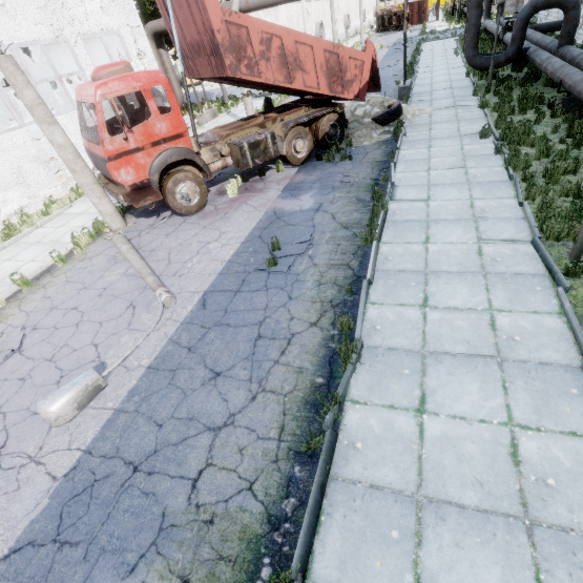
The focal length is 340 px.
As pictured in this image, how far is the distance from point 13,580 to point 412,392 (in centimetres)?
499

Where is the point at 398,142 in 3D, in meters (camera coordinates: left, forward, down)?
(-3.85, 11.83, -5.33)

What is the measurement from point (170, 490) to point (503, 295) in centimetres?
567

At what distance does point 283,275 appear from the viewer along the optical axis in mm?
7156

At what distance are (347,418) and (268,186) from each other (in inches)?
346

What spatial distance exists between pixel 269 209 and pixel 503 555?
879 cm

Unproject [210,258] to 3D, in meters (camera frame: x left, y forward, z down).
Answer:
(1.95, 8.31, -0.79)

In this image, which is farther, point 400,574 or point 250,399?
point 250,399

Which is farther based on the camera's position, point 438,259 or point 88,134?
point 88,134

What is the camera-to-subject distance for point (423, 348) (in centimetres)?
496

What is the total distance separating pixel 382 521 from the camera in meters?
3.42

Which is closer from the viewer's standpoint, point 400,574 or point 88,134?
point 400,574

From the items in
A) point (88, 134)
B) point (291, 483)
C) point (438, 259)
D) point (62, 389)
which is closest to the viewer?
point (291, 483)

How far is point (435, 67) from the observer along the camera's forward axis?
22495 mm

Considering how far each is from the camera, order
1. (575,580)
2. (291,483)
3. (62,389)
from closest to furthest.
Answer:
(575,580) < (291,483) < (62,389)

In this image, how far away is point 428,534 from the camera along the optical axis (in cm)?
325

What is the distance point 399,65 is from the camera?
25.9 meters

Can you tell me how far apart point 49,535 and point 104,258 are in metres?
6.94

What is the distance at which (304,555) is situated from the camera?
3.27 meters

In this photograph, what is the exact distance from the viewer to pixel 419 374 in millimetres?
4634

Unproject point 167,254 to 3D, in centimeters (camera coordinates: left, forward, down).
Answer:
(320, 893, -96)

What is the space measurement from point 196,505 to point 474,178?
31.5 feet

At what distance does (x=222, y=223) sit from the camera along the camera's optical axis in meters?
9.77
